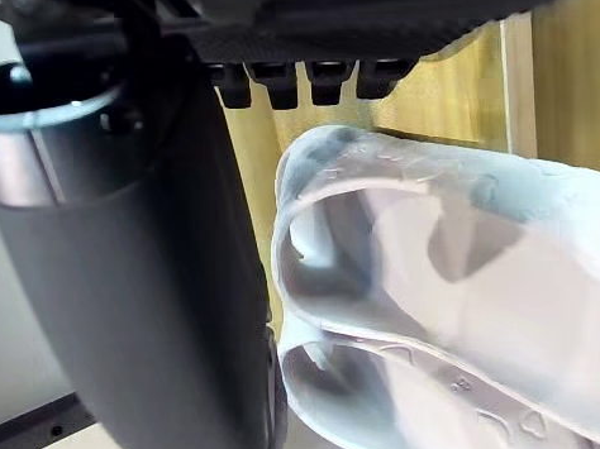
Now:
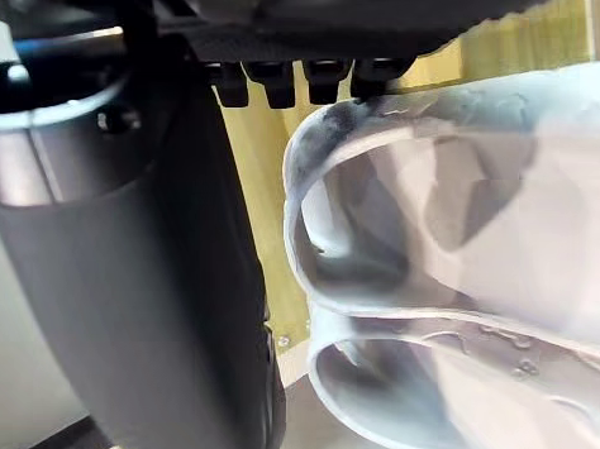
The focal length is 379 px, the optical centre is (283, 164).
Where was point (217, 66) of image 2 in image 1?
on the gripper
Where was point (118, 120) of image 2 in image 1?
on the gripper
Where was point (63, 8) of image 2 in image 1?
on the gripper
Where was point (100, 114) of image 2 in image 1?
on the gripper
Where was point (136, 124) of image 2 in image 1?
on the gripper
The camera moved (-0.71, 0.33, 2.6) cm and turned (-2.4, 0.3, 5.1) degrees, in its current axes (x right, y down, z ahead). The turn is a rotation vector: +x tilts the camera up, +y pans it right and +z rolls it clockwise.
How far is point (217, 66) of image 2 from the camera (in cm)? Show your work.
In image 1: it moves with the camera, so can't triangulate
Depth ≈ 8.7 cm
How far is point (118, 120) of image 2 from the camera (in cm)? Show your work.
In image 1: it moves with the camera, so can't triangulate
Depth ≈ 5.2 cm
